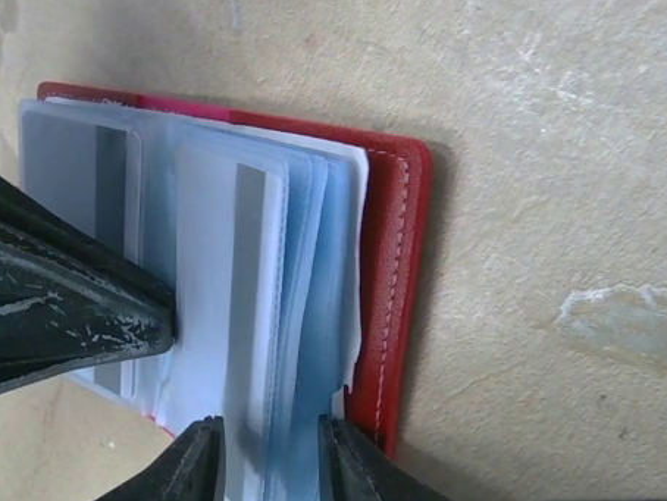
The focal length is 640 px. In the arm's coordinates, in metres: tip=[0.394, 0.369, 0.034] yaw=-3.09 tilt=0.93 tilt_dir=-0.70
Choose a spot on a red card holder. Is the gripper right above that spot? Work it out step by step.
Red card holder: at (400, 159)
Going straight down, the gripper lands at: (272, 402)
Error right in the image ~ 0.024 m
Error up in the image ~ 0.056 m
Image right, in the arm's axes = (cos(yaw), sin(yaw)) = (cos(-3.09), sin(-3.09)) = (-0.999, -0.052)
Image up, in the arm's axes = (-sin(yaw), cos(yaw)) = (0.052, -0.999)
Move = error right * image right + error up * image up = 0.024 * (-0.999, -0.052) + 0.056 * (0.052, -0.999) = (-0.021, -0.057) m
New position = tip + move = (0.394, 0.369) + (-0.021, -0.057) = (0.373, 0.312) m
Length of the move = sqrt((-0.021)**2 + (-0.057)**2) = 0.061 m
Lined up (within 0.02 m)? 0.061 >= 0.02, so no
